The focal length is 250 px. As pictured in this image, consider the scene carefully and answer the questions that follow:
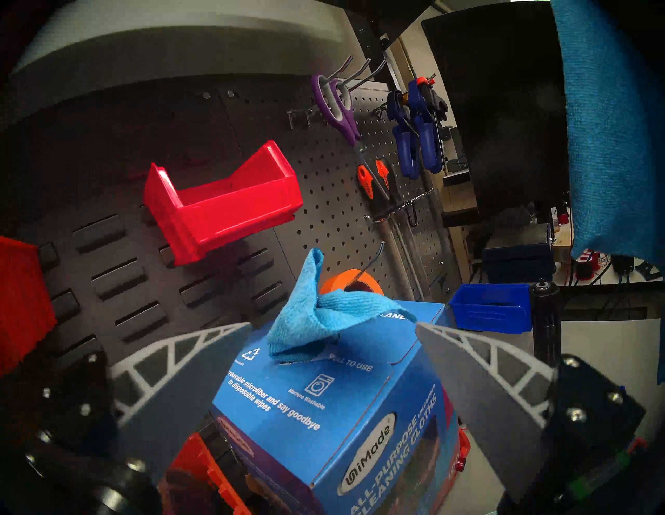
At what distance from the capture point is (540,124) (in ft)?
1.17

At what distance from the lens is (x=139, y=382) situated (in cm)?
5.9

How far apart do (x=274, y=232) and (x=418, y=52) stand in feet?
2.96

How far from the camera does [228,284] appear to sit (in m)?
0.30

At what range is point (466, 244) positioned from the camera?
96.2cm

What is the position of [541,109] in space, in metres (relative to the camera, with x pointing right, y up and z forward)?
(0.353, 0.251, 0.347)

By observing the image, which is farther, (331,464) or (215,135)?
(215,135)

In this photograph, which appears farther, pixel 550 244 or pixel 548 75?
pixel 550 244

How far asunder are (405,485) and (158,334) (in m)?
0.27

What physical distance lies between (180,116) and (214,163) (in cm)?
7.0

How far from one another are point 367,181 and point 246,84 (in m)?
0.25

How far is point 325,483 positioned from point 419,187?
2.077ft

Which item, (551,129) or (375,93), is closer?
(551,129)

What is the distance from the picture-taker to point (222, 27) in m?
0.42

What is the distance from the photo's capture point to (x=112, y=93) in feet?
0.73

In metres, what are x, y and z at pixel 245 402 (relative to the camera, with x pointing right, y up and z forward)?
(-0.062, -0.104, 0.171)

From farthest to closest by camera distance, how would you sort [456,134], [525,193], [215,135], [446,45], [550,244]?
[456,134], [550,244], [525,193], [446,45], [215,135]

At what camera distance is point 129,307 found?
233 mm

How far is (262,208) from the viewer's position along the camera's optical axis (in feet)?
0.64

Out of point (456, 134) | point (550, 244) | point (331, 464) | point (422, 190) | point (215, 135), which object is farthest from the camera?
point (456, 134)

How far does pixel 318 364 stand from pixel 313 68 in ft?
2.20

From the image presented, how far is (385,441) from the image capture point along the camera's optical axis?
14.3 cm

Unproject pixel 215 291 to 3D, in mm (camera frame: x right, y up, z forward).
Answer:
(-139, -39, 293)
